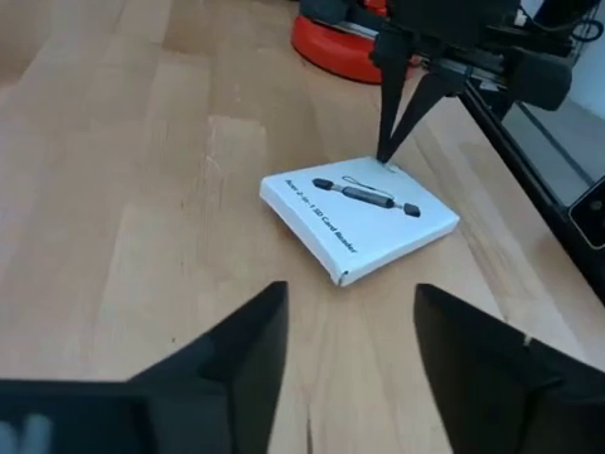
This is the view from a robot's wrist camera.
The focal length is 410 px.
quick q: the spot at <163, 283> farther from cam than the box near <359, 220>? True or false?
False.
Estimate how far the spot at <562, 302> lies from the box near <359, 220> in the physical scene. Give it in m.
Approx. 0.157 m.
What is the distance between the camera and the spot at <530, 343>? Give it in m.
Approx. 0.070 m.
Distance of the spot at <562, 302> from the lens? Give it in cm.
Approx. 28.4 cm.
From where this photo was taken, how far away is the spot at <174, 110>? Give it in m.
Approx. 0.330 m.
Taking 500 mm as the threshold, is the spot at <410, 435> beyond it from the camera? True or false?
False.
